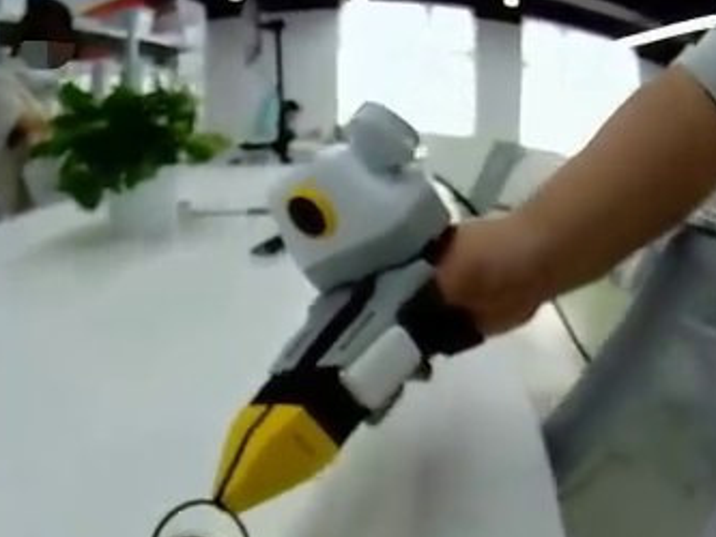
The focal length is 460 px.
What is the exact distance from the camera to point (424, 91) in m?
4.737

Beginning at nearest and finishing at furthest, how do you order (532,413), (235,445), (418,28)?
(235,445), (532,413), (418,28)

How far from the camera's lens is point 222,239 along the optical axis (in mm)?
750

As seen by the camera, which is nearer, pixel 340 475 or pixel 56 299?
pixel 340 475

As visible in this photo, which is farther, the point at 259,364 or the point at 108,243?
the point at 108,243

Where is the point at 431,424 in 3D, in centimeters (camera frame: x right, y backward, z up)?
(5.6, -31.9, -11.1)

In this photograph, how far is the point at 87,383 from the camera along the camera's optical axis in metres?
0.320

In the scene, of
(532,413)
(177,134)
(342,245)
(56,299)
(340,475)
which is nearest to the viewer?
(342,245)

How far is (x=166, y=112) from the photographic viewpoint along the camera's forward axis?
0.735m

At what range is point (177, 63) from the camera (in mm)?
3808

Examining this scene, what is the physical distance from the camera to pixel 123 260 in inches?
24.60

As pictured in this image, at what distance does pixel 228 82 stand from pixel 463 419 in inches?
199.65

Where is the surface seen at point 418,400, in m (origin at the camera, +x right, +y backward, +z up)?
(0.049, -0.346, -0.101)

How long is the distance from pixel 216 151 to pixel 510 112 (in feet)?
15.374

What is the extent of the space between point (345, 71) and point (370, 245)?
5.014 m

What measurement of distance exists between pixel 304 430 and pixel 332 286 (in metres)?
0.103

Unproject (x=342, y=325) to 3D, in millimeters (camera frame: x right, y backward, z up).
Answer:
(-7, -226, -28)

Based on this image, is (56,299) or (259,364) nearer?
(259,364)

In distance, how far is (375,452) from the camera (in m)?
0.285

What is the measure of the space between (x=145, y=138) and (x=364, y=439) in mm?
644

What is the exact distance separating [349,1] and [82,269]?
5.028 m

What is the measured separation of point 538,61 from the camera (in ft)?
14.966

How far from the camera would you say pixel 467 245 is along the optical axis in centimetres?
23.5
